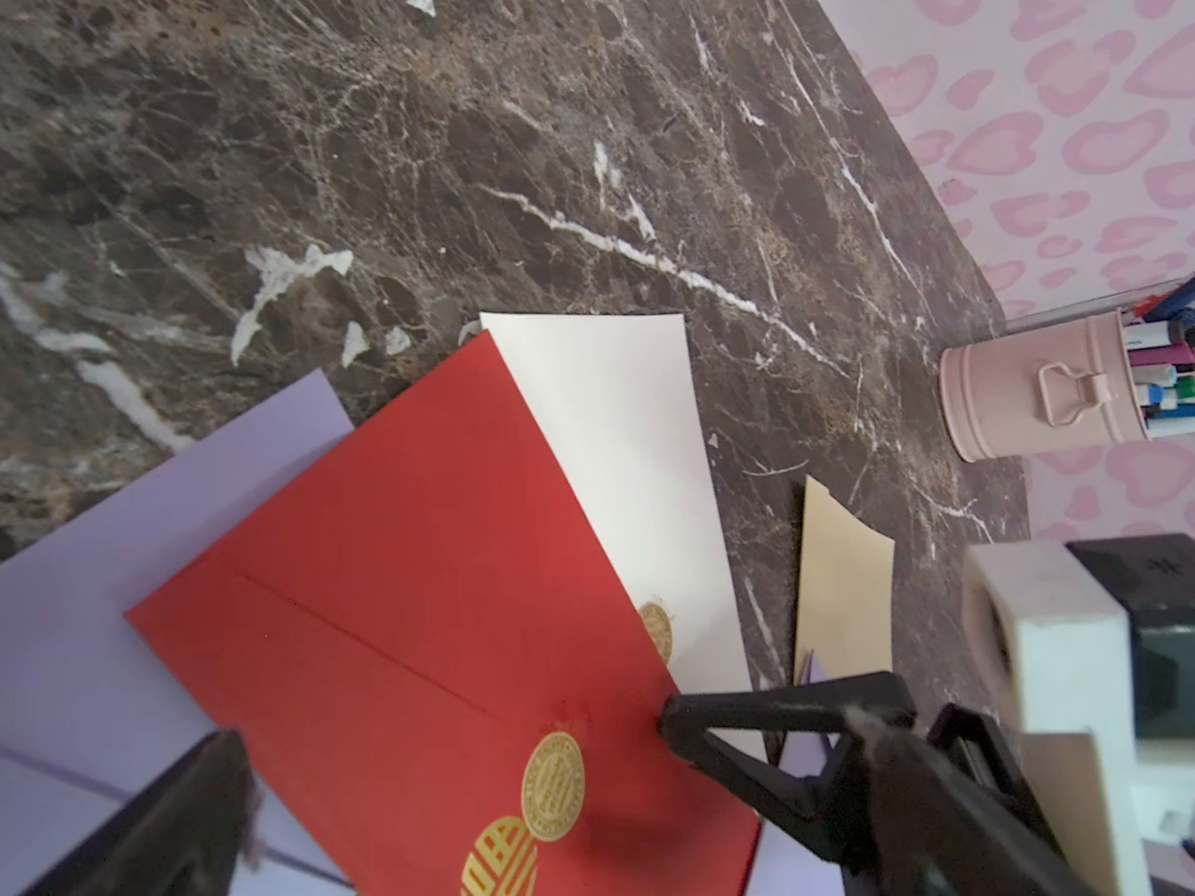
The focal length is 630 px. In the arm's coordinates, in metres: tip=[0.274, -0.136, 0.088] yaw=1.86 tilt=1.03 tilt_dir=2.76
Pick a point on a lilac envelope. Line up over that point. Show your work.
Lilac envelope: pixel (13, 698)
Where the gripper would land: (328, 708)
Error right in the picture ≈ -0.057 m
Error up in the picture ≈ 0.008 m
Picture right, in the arm's axes = (cos(yaw), sin(yaw)) = (cos(1.86), sin(1.86)) = (-0.285, 0.958)
Picture up, in the arm's axes = (-sin(yaw), cos(yaw)) = (-0.958, -0.285)
Move = error right × picture right + error up × picture up = -0.057 × (-0.285, 0.958) + 0.008 × (-0.958, -0.285) = (0.009, -0.057) m
Goal = tip + move = (0.274, -0.136) + (0.009, -0.057) = (0.283, -0.193) m
Length of the move = √(0.009² + (-0.057)²) = 0.058 m
Lined up before moving (within 0.02 m)? 0.058 ≥ 0.02, so no
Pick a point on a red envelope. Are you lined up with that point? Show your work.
Red envelope: pixel (407, 624)
Where the gripper would land: (328, 708)
Error right in the picture ≈ 0.020 m
Error up in the picture ≈ 0.017 m
Picture right, in the arm's axes = (cos(yaw), sin(yaw)) = (cos(1.86), sin(1.86)) = (-0.285, 0.958)
Picture up, in the arm's axes = (-sin(yaw), cos(yaw)) = (-0.958, -0.285)
Move = error right × picture right + error up × picture up = 0.020 × (-0.285, 0.958) + 0.017 × (-0.958, -0.285) = (-0.022, 0.014) m
Goal = tip + move = (0.274, -0.136) + (-0.022, 0.014) = (0.252, -0.122) m
Length of the move = √((-0.022)² + 0.014²) = 0.026 m
Lined up (within 0.02 m)? 0.026 ≥ 0.02, so no
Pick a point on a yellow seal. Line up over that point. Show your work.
Yellow seal: pixel (651, 611)
Where the gripper would land: (328, 708)
Error right in the picture ≈ 0.118 m
Error up in the picture ≈ 0.018 m
Picture right, in the arm's axes = (cos(yaw), sin(yaw)) = (cos(1.86), sin(1.86)) = (-0.285, 0.958)
Picture up, in the arm's axes = (-sin(yaw), cos(yaw)) = (-0.958, -0.285)
Move = error right × picture right + error up × picture up = 0.118 × (-0.285, 0.958) + 0.018 × (-0.958, -0.285) = (-0.051, 0.108) m
Goal = tip + move = (0.274, -0.136) + (-0.051, 0.108) = (0.223, -0.028) m
Length of the move = √((-0.051)² + 0.108²) = 0.119 m
Lined up before moving (within 0.02 m)? 0.119 ≥ 0.02, so no
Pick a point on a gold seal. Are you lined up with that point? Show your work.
Gold seal: pixel (558, 768)
Where the gripper would land: (328, 708)
Error right in the picture ≈ 0.073 m
Error up in the picture ≈ -0.023 m
Picture right, in the arm's axes = (cos(yaw), sin(yaw)) = (cos(1.86), sin(1.86)) = (-0.285, 0.958)
Picture up, in the arm's axes = (-sin(yaw), cos(yaw)) = (-0.958, -0.285)
Move = error right × picture right + error up × picture up = 0.073 × (-0.285, 0.958) + (-0.023) × (-0.958, -0.285) = (0.001, 0.076) m
Goal = tip + move = (0.274, -0.136) + (0.001, 0.076) = (0.275, -0.060) m
Length of the move = √(0.001² + 0.076²) = 0.076 m
Lined up (within 0.02 m)? 0.076 ≥ 0.02, so no
